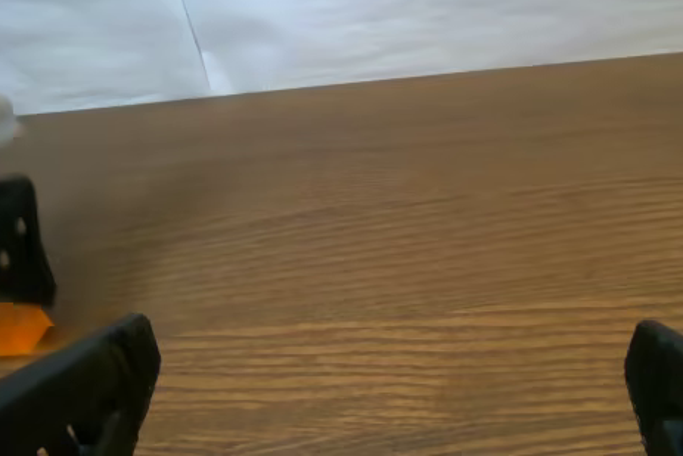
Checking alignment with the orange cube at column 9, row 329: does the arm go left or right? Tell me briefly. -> Should be left.
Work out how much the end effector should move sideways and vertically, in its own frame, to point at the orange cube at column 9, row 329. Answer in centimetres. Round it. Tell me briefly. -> Move 24 centimetres to the left and 14 centimetres down.
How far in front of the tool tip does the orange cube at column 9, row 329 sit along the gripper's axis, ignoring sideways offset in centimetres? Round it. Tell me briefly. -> The orange cube at column 9, row 329: 15 centimetres.
